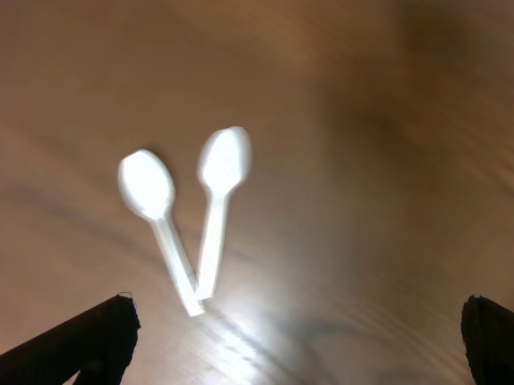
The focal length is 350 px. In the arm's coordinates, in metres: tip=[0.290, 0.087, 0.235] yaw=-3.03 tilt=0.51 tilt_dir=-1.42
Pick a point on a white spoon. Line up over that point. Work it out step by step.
White spoon: pixel (225, 155)
Spot straight below the gripper: (300, 240)
Error right in the picture ≈ -0.076 m
Error up in the picture ≈ 0.084 m
Picture right, in the arm's axes = (cos(yaw), sin(yaw)) = (cos(-3.03), sin(-3.03)) = (-0.994, -0.111)
Picture up, in the arm's axes = (-sin(yaw), cos(yaw)) = (0.111, -0.994)
Move = error right × picture right + error up × picture up = -0.076 × (-0.994, -0.111) + 0.084 × (0.111, -0.994) = (0.085, -0.075) m
Goal = tip + move = (0.290, 0.087) + (0.085, -0.075) = (0.375, 0.012) m
Length of the move = √(0.085² + (-0.075)²) = 0.113 m
Already lined up (within 0.02 m)? 0.113 ≥ 0.02, so no
